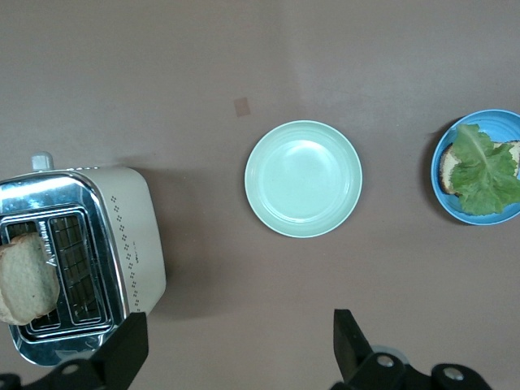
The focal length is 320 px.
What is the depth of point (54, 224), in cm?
37.9
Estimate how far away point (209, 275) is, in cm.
57.6
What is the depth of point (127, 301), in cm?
40.5
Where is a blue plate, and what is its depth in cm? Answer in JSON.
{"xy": [480, 217], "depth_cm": 55.1}
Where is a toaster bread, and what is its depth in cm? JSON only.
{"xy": [29, 276], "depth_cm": 37.4}
